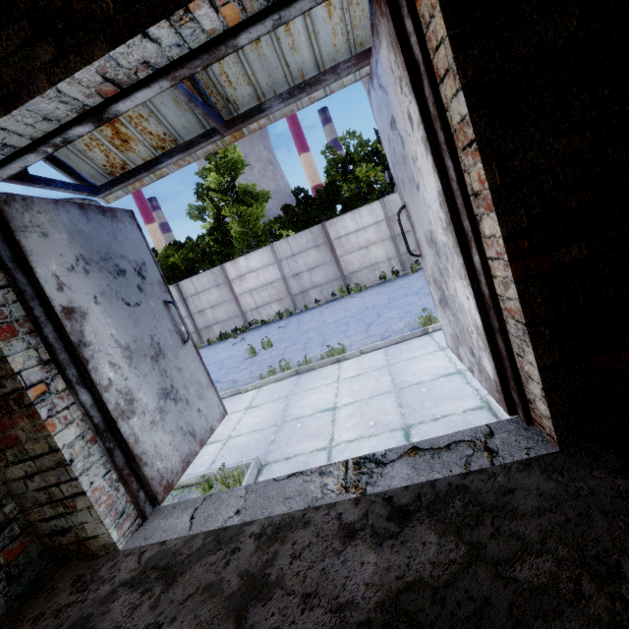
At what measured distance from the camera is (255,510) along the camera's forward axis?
1743 mm

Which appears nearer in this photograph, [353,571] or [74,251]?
[353,571]

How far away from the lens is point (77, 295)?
6.77 ft

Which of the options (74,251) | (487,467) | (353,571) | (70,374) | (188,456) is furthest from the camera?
(188,456)

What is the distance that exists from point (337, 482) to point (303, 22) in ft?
10.4

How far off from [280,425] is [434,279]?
3.86 metres

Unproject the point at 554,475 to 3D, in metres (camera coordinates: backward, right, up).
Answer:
(-1.29, 0.98, -0.66)

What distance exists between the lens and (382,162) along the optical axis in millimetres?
22359

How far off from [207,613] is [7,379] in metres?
1.53

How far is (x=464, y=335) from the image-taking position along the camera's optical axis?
6.75 feet

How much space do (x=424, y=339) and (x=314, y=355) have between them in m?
2.90

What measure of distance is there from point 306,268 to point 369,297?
4.35 m

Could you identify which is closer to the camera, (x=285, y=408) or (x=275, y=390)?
(x=285, y=408)

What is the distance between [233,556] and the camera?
150cm

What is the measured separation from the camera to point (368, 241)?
15.3 meters

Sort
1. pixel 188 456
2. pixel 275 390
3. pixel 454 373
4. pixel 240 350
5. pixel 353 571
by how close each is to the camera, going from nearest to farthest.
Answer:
pixel 353 571 → pixel 188 456 → pixel 454 373 → pixel 275 390 → pixel 240 350

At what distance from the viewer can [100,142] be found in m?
2.79

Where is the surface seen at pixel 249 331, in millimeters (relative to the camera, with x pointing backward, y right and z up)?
(-16406, -3409, -897)

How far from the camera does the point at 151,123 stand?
2746 mm

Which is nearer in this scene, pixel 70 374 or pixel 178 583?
pixel 178 583

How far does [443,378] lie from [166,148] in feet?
14.9

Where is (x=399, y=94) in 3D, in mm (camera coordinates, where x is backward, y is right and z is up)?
(-1628, 440, 1137)

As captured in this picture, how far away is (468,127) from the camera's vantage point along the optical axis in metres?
1.18
